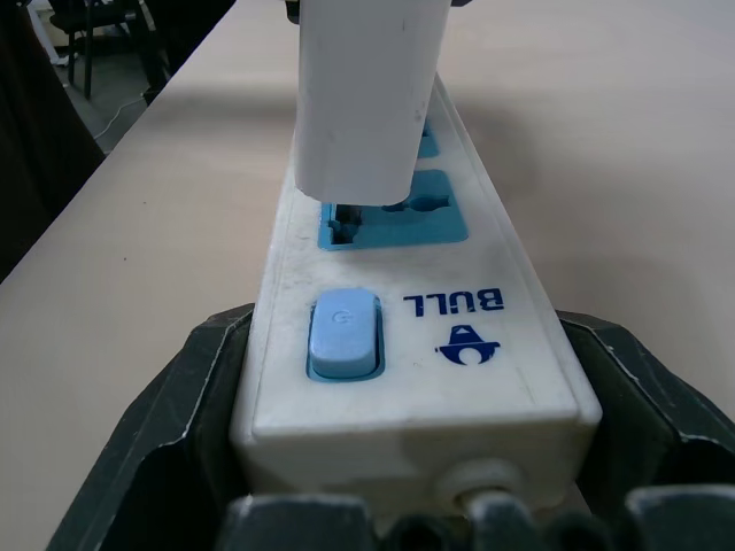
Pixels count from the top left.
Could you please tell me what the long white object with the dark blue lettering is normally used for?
It is normally used to supply electricity to several plugged-in devices at once.

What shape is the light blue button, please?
A rounded rectangle

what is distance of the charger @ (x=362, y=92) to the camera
Estimated at 2.8 inches.

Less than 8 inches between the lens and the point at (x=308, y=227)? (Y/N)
Y

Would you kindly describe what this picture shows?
A white BULL power strip with a blue switch and blue sockets lies on a pale tabletop, with a white device above its sockets and dark gripper parts in the foreground.

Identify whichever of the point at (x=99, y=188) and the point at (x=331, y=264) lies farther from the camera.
The point at (x=99, y=188) is the farther one.

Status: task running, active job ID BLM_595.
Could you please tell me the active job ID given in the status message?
BLM_595

